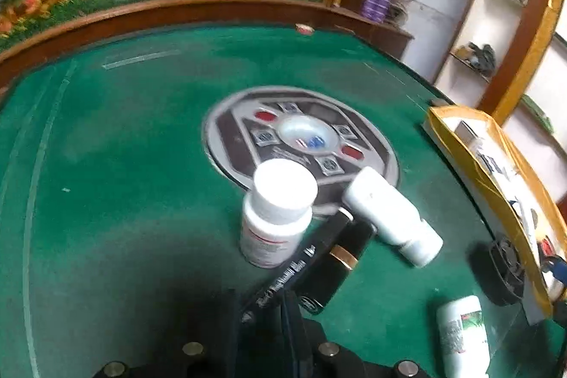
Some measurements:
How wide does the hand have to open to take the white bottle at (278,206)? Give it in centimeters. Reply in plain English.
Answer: Width-wise, the white bottle at (278,206) comes in at 3.1 cm.
